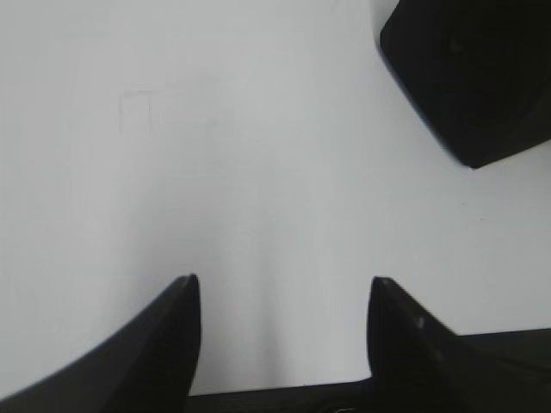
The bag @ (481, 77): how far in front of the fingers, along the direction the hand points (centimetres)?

19.0 cm

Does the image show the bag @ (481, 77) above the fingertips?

yes

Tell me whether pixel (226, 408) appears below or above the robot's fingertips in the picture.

below

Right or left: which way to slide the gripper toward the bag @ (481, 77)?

right

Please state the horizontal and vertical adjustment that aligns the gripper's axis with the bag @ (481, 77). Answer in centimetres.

13.1 cm to the right; 4.7 cm up

